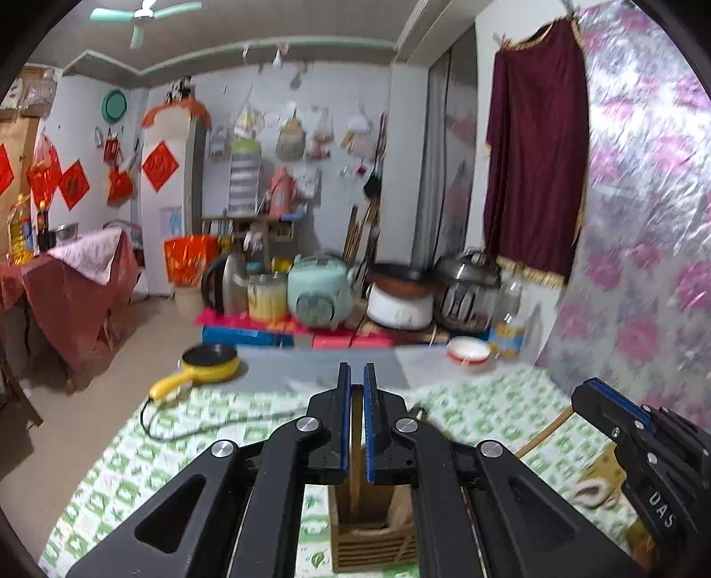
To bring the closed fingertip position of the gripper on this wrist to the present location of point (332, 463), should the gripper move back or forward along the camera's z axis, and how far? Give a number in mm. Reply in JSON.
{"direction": "back", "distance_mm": 64}

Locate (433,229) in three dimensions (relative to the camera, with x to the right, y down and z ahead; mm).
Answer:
(641, -616, 2166)

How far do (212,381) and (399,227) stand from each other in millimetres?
1927

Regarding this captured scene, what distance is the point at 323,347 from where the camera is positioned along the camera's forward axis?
805mm

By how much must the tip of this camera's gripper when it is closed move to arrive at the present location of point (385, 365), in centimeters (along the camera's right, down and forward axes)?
(7.5, 12.9, 57.4)

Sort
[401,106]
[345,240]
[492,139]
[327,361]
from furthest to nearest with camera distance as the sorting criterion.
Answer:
1. [345,240]
2. [401,106]
3. [492,139]
4. [327,361]

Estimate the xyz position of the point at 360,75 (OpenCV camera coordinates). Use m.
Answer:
(0.026, -1.984, 1.774)

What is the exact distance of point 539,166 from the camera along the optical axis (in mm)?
674

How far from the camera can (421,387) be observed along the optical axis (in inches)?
23.83

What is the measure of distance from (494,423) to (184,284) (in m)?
1.959

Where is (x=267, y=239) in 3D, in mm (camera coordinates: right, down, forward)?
(-650, -459, 1880)

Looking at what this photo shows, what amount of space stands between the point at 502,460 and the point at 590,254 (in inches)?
27.91

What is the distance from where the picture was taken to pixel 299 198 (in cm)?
208.0

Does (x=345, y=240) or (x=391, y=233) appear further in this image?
(x=345, y=240)

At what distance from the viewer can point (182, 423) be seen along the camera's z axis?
39.5 centimetres

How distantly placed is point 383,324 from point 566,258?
587 mm

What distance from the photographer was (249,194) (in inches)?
71.48

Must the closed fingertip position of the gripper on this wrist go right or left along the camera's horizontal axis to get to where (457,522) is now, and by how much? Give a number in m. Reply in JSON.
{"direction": "right", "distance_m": 0.022}

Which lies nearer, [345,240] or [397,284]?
[397,284]

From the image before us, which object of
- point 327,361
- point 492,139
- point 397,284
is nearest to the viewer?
point 327,361

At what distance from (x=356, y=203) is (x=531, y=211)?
170.4 centimetres

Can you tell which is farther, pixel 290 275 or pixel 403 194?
pixel 403 194

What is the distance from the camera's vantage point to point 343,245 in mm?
2392

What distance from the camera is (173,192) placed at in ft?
5.685

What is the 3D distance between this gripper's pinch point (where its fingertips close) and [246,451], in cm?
7.1

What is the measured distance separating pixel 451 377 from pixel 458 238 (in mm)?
1884

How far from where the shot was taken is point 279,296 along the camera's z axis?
2.886 ft
